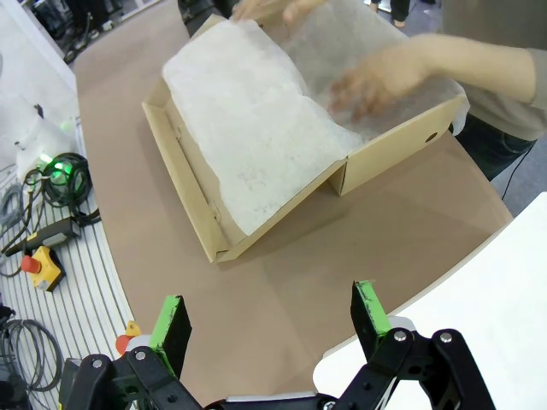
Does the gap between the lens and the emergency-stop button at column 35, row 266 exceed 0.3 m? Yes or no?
yes
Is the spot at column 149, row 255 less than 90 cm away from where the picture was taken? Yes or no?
yes
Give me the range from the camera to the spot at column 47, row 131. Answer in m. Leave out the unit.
0.624
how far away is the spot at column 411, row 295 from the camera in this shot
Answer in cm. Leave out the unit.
38.4
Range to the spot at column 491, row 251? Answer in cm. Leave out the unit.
38.2
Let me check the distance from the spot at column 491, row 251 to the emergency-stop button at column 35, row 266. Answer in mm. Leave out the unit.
876
